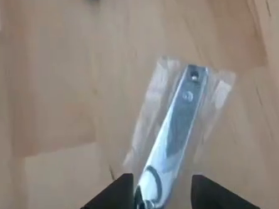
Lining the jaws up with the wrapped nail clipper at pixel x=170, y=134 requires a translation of 0.3 cm right and 1.4 cm up.
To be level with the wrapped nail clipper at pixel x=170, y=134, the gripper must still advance 2.0 cm.
